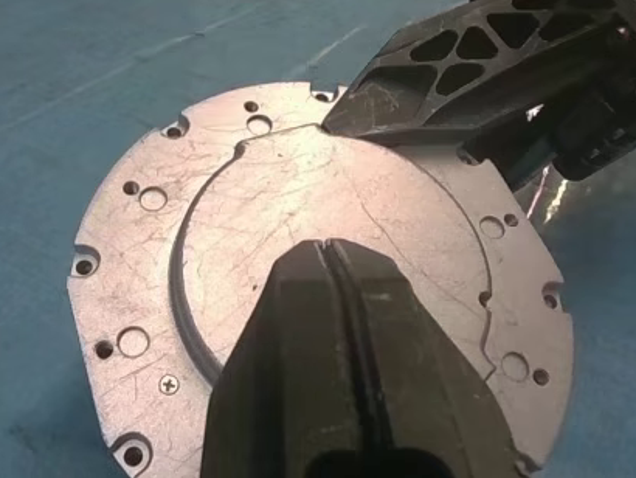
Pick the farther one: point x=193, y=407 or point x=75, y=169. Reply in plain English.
Point x=75, y=169, I'd say.

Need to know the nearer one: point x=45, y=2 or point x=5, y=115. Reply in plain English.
Point x=5, y=115, by the look of it.

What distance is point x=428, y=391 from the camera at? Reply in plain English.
Maybe 6.6 cm.

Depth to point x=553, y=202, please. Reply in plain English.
Close to 20.9 cm.

